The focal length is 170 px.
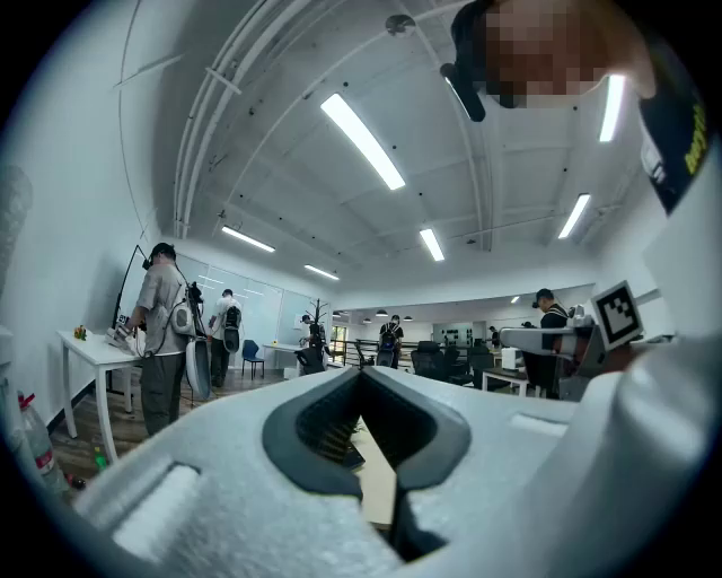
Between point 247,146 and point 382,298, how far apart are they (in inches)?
198.33

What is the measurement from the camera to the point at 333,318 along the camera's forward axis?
605.9cm

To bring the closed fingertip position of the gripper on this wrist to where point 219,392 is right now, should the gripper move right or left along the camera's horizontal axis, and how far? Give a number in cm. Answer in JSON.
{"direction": "left", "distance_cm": 223.3}

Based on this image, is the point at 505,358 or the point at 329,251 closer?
the point at 505,358

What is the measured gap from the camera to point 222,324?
2.60 metres

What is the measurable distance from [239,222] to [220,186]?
107.5 cm

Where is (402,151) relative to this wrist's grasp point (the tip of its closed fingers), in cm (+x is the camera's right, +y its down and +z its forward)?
(59.9, -205.3, 199.8)

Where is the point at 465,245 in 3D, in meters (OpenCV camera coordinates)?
(2.858, -1.123, 4.195)

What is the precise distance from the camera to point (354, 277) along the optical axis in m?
6.23

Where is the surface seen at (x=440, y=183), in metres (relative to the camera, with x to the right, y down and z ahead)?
(1.386, -1.804, 2.562)

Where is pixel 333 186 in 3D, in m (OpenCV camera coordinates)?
(-0.528, -1.887, 2.938)

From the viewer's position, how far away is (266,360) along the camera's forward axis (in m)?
4.08

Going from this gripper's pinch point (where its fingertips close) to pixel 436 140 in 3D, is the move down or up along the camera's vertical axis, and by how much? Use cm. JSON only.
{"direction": "up", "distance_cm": 209.1}

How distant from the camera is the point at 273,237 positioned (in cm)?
433.2

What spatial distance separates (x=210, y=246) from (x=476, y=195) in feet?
19.21

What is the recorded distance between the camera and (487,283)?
3.79 meters

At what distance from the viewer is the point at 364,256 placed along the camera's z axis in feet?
18.24

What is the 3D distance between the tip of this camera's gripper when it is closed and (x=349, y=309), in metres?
6.02

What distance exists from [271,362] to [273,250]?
10.000 ft

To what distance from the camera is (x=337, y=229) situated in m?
4.27

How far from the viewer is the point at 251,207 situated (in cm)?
333.1

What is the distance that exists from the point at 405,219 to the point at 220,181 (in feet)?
13.25

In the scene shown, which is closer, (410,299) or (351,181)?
(351,181)

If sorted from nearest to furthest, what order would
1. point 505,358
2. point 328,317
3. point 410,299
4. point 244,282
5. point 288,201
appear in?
1. point 505,358
2. point 288,201
3. point 244,282
4. point 410,299
5. point 328,317

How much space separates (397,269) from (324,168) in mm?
3647

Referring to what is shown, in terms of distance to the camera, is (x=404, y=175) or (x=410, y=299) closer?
(x=404, y=175)

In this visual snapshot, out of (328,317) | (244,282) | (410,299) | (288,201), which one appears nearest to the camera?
(288,201)
